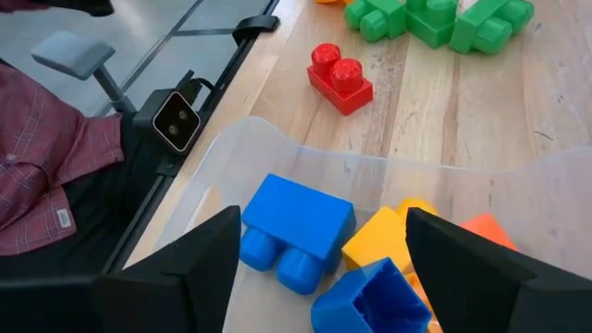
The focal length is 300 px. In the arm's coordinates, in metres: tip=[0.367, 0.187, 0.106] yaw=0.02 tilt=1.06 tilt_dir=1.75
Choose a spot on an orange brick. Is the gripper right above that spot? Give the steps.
Orange brick: pixel (384, 242)
Going straight down, the gripper lands at: (349, 274)
Error right in the picture ≈ 0.020 m
Error up in the picture ≈ 0.017 m
Picture right, in the arm's axes = (cos(yaw), sin(yaw)) = (cos(0.02), sin(0.02)) = (1.000, 0.020)
Picture up, in the arm's axes = (-sin(yaw), cos(yaw)) = (-0.020, 1.000)
Move = error right × picture right + error up × picture up = 0.020 × (1.000, 0.020) + 0.017 × (-0.020, 1.000) = (0.020, 0.017) m
Goal = tip + move = (0.367, 0.187) + (0.020, 0.017) = (0.387, 0.204) m
Distance to move = √(0.020² + 0.017²) = 0.026 m
Lined up (within 0.02 m)? 0.026 ≥ 0.02, so no
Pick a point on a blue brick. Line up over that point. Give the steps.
Blue brick: pixel (298, 225)
Going straight down, the gripper lands at: (349, 274)
Error right in the picture ≈ -0.027 m
Error up in the picture ≈ 0.032 m
Picture right, in the arm's axes = (cos(yaw), sin(yaw)) = (cos(0.02), sin(0.02)) = (1.000, 0.020)
Picture up, in the arm's axes = (-sin(yaw), cos(yaw)) = (-0.020, 1.000)
Move = error right × picture right + error up × picture up = -0.027 × (1.000, 0.020) + 0.032 × (-0.020, 1.000) = (-0.028, 0.031) m
Goal = tip + move = (0.367, 0.187) + (-0.028, 0.031) = (0.339, 0.218) m
Distance to move = √((-0.028)² + 0.031²) = 0.042 m
Lined up already (within 0.02 m)? 0.042 ≥ 0.02, so no
